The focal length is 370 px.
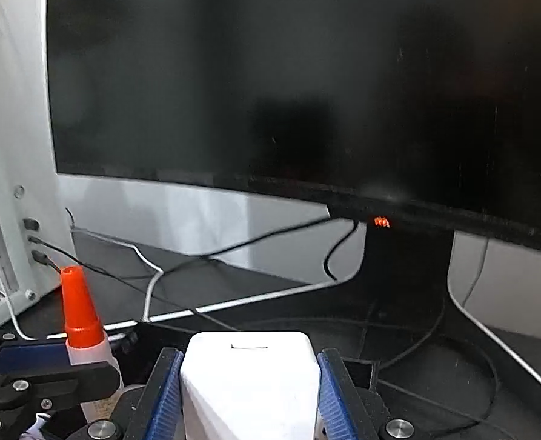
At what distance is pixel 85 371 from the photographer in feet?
0.45

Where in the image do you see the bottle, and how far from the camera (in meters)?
[84, 321], 0.145 meters

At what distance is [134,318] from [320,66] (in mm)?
326

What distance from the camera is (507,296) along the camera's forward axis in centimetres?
45.2

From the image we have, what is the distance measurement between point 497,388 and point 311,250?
0.39m

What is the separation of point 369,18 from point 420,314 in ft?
0.94

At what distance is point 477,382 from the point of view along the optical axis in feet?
0.91

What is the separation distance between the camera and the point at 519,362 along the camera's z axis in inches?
10.30

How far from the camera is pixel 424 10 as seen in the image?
0.15 m

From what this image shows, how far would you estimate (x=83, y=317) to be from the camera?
14.5cm

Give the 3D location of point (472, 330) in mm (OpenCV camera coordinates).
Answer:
(200, 101, 314)

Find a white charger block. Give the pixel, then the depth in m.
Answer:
[251,406], 0.102 m

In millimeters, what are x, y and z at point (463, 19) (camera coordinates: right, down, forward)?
(93, -99, 143)

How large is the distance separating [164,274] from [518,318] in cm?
51.9

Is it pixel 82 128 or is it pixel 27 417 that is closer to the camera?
pixel 27 417

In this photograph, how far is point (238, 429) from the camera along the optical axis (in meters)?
0.10

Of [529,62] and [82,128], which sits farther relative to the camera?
[82,128]

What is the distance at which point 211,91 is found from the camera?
8.68 inches
